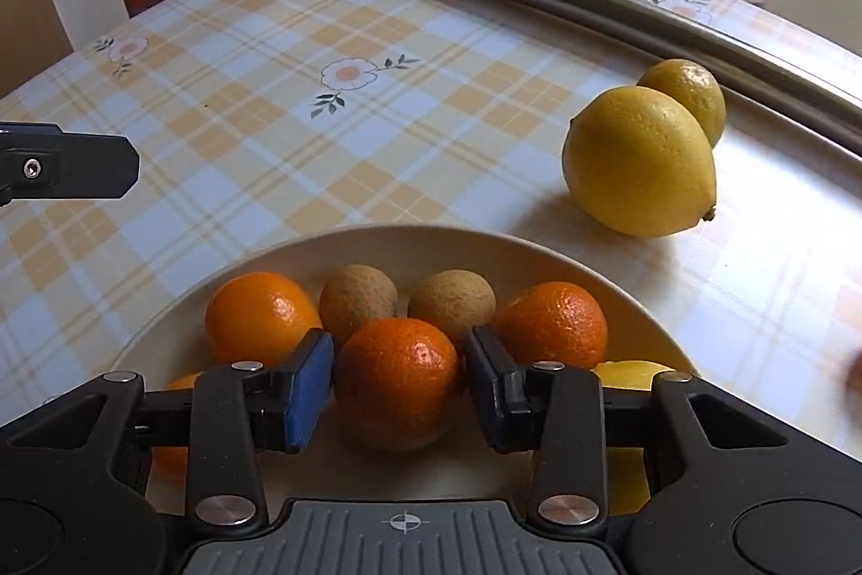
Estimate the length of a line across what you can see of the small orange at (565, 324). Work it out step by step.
True size ~ 3.4 cm
Endpoints: (493, 320), (607, 327)
Size in the image = sqrt((607 - 493)**2 + (327 - 320)**2) = 114 px
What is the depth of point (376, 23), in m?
0.350
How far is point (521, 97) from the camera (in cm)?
29.1
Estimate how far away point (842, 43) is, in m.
1.001
